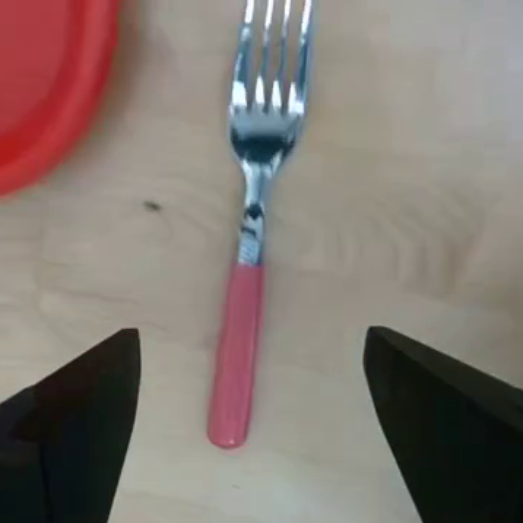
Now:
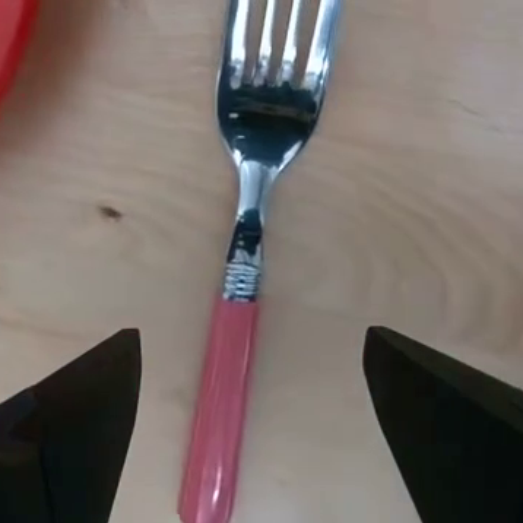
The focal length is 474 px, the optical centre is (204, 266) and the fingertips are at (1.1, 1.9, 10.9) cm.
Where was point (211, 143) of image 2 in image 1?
[225, 154]
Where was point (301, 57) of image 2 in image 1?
[286, 89]
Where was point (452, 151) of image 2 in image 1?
[394, 151]
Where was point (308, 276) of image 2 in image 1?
[299, 246]
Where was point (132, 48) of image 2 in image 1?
[167, 88]
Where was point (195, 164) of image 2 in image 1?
[214, 169]
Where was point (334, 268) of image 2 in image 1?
[316, 239]
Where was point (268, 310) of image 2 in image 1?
[270, 272]
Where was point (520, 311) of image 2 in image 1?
[451, 266]
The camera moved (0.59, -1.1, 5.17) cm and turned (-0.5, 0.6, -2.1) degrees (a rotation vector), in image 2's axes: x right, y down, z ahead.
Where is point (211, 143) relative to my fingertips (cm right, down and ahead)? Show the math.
In image 1: (225, 154)
Lens distortion: small
Corrected for the turn = (225, 154) rotated by (0.5, -0.6, 2.1) degrees = (224, 150)
Shift in x = 224 - 211 = 13 px
Pixels from centre = 224 - 204 = 20 px
Depth = (focal length × move right - pixels from centre × move ahead) / shift = (474 × 0.59 - 20 × 5.17) / 13 = (279.66 - 103.4) / 13 = 176.26 / 13 = 13.6 cm
Right of the camera = (x - centre x) × depth / focal length = (211 - 204) × 13.6 / 474 = 0.2 cm
Down from the camera = (y - centre y) × depth / focal length = (143 - 266) × 13.6 / 474 = -3.5 cm
Offset = (right, down, depth) - fingertips = (0.2, -3.5, 13.6) - (1.1, 1.9, 10.9) = (-0.9, -5.4, 2.7) cm
If I closed now, would that point be between the fingertips? no
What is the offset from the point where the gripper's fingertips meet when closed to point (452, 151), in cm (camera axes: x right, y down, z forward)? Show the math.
In image 1: (394, 151)
Lens distortion: small
Corrected for the turn = (394, 151) rotated by (0.5, -0.6, 2.1) degrees = (393, 154)
Shift in x = 393 - 452 = -59 px
Pixels from centre = 393 - 204 = 189 px
Depth = (focal length × move right - pixels from centre × move ahead) / shift = (474 × 0.59 - 189 × 5.17) / (-59) = (279.66 - 977.13) / (-59) = -697.47 / (-59) = 11.8 cm
Right of the camera = (x - centre x) × depth / focal length = (452 - 204) × 11.8 / 474 = 6.2 cm
Down from the camera = (y - centre y) × depth / focal length = (151 - 266) × 11.8 / 474 = -2.9 cm
Offset = (right, down, depth) - fingertips = (6.2, -2.9, 11.8) - (1.1, 1.9, 10.9) = (5.1, -4.8, 0.9) cm
If I closed now, would that point be between the fingertips? no
